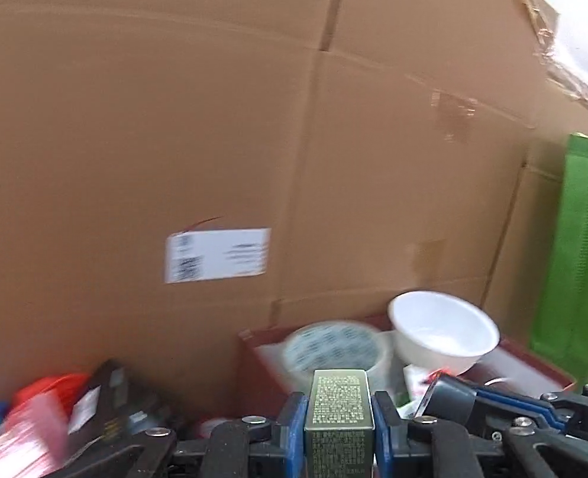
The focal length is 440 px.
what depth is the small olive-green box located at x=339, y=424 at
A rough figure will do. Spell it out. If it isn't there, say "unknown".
One hundred seven millimetres
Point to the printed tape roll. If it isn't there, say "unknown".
x=338, y=350
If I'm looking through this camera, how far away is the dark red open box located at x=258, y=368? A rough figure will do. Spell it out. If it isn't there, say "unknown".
Three hundred forty-eight millimetres
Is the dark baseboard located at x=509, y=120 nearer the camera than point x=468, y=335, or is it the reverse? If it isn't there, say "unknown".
unknown
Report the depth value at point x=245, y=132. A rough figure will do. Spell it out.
Three hundred twenty-seven millimetres
